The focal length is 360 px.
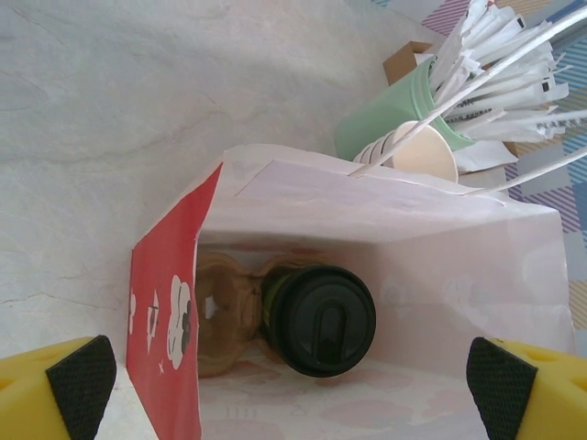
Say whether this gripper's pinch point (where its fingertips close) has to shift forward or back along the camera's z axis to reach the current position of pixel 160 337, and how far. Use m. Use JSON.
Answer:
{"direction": "forward", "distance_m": 0.097}

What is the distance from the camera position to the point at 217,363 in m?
0.319

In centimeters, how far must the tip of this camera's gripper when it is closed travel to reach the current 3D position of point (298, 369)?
19.5

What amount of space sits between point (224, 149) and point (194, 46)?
12.9 cm

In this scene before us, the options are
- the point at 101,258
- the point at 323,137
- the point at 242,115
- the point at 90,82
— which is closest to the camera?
the point at 101,258

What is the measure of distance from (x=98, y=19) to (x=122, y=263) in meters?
0.254

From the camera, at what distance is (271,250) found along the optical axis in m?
0.369

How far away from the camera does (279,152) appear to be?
134 millimetres

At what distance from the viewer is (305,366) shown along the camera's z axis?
27.0 centimetres

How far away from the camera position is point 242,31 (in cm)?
45.7

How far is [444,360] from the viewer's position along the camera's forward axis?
0.892ft

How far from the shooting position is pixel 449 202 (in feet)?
0.673

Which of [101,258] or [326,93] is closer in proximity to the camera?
[101,258]

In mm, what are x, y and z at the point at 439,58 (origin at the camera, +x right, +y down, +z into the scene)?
(151, -163, 356)

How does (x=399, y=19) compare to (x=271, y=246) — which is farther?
(x=399, y=19)

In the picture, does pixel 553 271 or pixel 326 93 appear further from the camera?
pixel 326 93

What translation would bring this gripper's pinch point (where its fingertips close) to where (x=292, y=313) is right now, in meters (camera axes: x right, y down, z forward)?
(0.002, 0.034, 0.174)

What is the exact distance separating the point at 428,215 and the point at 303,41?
0.374m

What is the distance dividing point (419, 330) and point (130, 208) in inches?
11.17

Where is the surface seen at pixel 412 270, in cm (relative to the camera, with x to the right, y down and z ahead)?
(10.3, 4.1, 29.7)

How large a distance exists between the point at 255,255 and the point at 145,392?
181mm

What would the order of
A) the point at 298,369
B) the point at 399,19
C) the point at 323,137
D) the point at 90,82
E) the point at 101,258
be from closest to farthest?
1. the point at 298,369
2. the point at 101,258
3. the point at 90,82
4. the point at 323,137
5. the point at 399,19

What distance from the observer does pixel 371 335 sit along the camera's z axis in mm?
288

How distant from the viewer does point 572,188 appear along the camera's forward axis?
67.0 centimetres

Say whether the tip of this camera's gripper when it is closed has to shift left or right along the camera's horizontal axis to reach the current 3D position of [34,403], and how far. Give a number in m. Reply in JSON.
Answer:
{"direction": "left", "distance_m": 0.048}

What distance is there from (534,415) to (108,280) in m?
0.331

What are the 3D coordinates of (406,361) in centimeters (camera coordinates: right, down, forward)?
(9.9, 11.7, 29.9)
